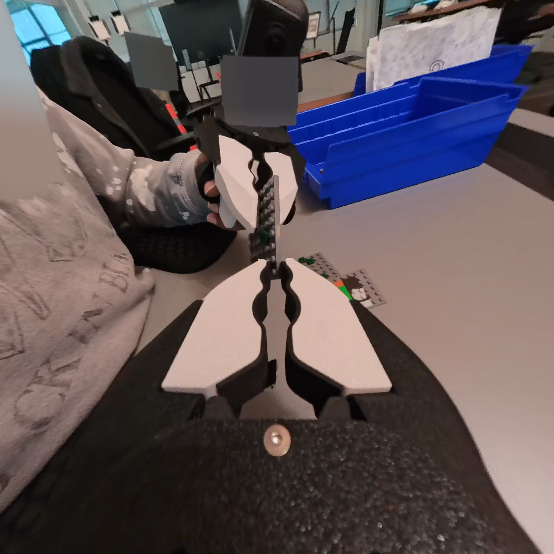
Question: I need to know: is pixel (67, 5) nearer the camera than pixel (419, 272) is? True or false?
Answer: false

Question: Checking: how far is pixel (31, 26) from my camera right now?
Answer: Pixel (31, 26) lies at roughly 158.3 in from the camera.

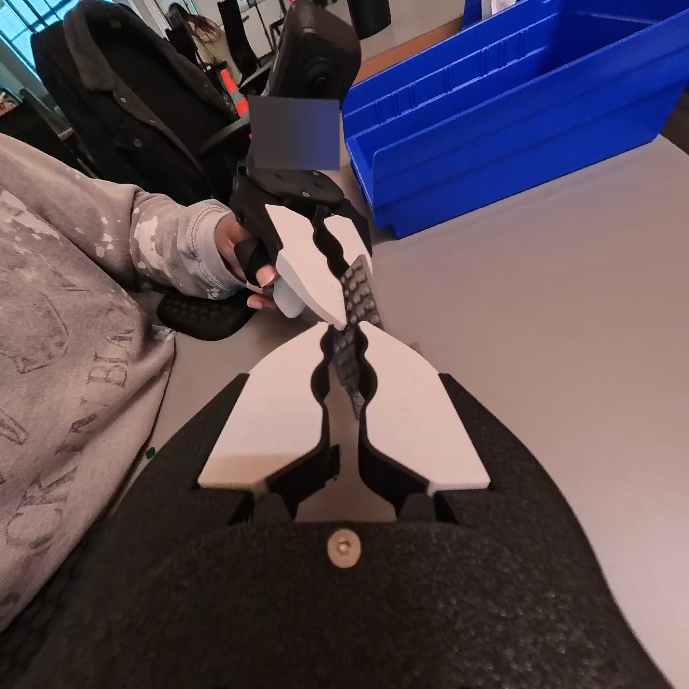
Question: I need to know: is pixel (252, 270) nearer the camera than pixel (152, 84) is? True or false?
Answer: true

Question: Checking: how far is pixel (242, 354) from my camera right now?
Answer: Pixel (242, 354) lies at roughly 12.3 in from the camera.

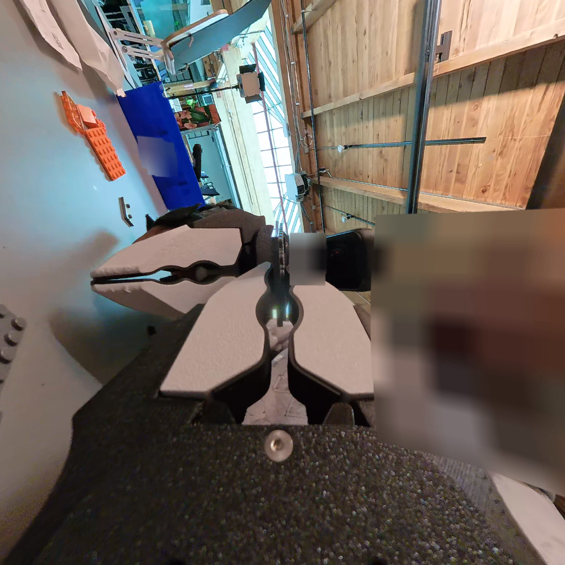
Question: I need to know: is pixel (272, 473) nearer the camera than pixel (119, 287) is? True or false?
Answer: true

Question: Checking: how far is pixel (285, 61) from my camera right now?
Answer: Pixel (285, 61) lies at roughly 170.0 in from the camera.

